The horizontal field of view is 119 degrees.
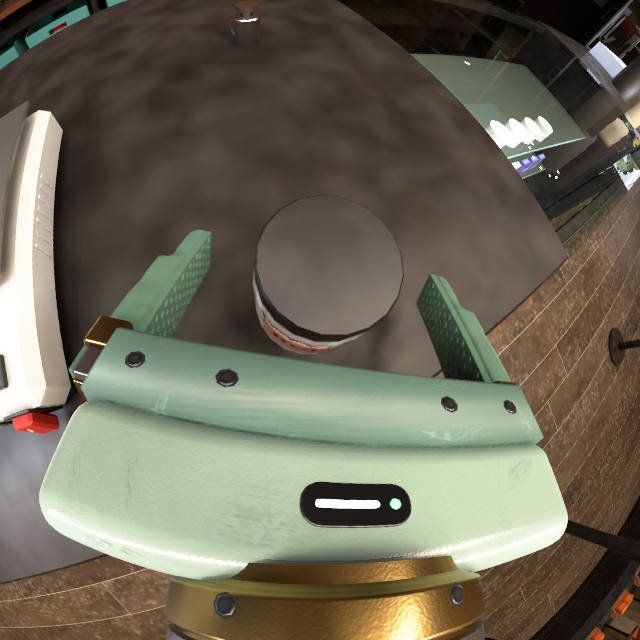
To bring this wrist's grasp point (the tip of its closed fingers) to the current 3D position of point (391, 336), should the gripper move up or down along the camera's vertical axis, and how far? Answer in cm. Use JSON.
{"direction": "down", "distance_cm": 3.6}

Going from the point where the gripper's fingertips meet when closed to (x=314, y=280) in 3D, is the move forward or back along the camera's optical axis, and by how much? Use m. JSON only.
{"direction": "back", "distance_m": 0.042}

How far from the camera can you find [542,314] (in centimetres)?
155.5

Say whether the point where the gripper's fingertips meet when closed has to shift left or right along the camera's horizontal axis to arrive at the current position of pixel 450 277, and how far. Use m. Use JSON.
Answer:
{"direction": "right", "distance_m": 0.091}

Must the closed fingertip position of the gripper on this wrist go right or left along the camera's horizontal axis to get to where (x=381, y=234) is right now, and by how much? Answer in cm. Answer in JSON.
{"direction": "right", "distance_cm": 2.4}

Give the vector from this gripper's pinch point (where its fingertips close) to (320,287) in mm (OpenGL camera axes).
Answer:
(0, -14, 42)

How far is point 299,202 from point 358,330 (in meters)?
0.054

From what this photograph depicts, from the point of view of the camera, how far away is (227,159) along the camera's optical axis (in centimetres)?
18.8

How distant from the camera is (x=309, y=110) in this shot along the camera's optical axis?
8.22 inches

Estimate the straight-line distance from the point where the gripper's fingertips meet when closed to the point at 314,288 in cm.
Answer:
4.5

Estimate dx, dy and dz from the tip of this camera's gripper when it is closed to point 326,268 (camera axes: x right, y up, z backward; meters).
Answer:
(0.002, -0.007, 0.040)

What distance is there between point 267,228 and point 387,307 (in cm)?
5.3

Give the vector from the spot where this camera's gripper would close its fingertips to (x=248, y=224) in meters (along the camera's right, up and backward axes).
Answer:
(-0.045, 0.034, -0.031)

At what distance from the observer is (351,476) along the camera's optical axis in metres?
0.048

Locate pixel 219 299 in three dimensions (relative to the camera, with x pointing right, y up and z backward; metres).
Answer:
(-0.058, 0.012, -0.171)

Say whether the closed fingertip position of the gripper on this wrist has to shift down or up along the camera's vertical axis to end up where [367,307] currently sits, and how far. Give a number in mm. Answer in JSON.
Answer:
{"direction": "down", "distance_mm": 21}

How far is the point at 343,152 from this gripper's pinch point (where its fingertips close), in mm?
114

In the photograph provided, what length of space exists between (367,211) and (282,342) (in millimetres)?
72

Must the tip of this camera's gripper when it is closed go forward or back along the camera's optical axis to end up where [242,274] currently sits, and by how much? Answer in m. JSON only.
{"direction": "forward", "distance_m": 0.025}

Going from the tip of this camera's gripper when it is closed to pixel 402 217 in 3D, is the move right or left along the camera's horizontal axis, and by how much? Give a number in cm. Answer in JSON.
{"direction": "right", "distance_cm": 5.7}
